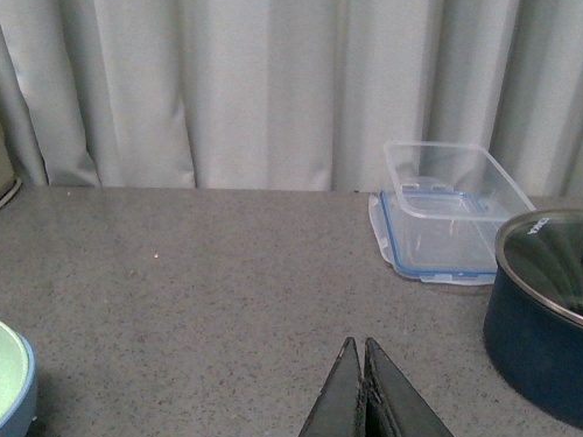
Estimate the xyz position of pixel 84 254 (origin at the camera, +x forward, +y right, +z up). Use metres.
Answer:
(0.528, -0.232, -0.041)

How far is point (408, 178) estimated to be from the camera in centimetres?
66.7

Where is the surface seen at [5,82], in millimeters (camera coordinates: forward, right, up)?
(619, -368, 175)

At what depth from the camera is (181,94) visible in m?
0.63

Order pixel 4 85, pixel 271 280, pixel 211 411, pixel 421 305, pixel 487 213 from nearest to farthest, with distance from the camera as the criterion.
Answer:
pixel 211 411, pixel 421 305, pixel 271 280, pixel 487 213, pixel 4 85

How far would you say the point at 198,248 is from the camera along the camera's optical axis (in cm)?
53.5

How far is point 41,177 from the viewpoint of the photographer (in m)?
0.70

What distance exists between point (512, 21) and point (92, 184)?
0.61m

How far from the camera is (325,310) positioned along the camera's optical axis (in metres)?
0.43

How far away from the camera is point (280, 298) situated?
445 mm

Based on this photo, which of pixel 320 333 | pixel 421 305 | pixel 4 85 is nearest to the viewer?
pixel 320 333

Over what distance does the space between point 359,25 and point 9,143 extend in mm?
506

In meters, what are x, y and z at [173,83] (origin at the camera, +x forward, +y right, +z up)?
(0.613, -0.152, 0.174)

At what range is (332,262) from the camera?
19.81 inches

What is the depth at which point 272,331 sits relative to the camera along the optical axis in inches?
15.86

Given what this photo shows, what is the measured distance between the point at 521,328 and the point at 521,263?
0.05 meters

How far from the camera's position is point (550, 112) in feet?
2.02

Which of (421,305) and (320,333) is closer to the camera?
(320,333)

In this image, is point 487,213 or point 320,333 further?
point 487,213

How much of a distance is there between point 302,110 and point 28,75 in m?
0.34

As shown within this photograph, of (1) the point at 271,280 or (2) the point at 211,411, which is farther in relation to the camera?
(1) the point at 271,280

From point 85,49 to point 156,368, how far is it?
1.467 feet

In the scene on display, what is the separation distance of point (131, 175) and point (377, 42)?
385 millimetres
